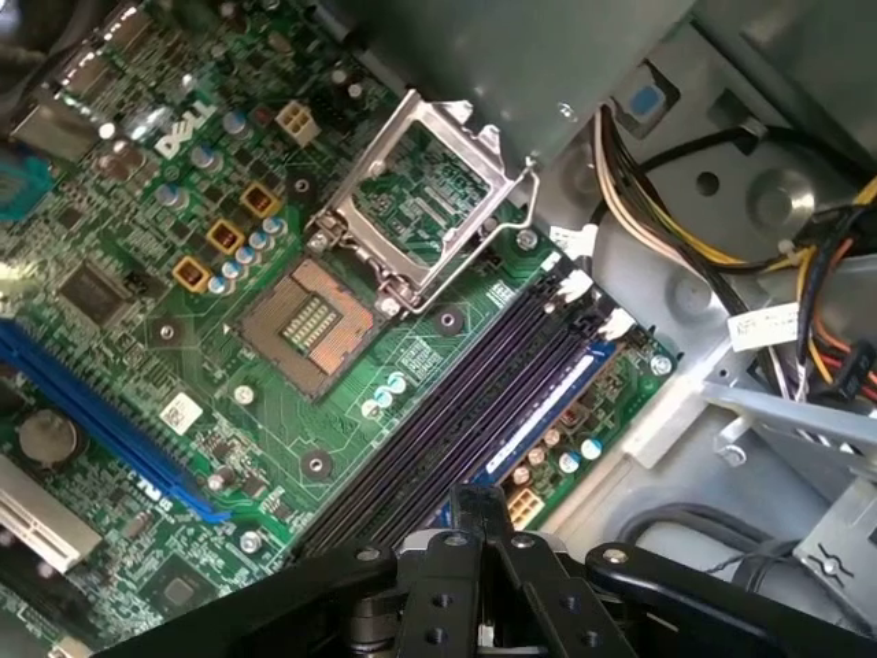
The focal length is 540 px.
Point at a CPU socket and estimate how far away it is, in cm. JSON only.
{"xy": [309, 322], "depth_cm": 20.5}
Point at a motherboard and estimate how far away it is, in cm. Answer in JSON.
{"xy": [206, 273], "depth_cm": 19.6}
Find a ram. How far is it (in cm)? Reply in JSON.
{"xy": [543, 411], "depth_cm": 18.6}
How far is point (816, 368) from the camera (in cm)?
19.1
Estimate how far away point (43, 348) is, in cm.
20.0
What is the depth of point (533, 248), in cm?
20.9
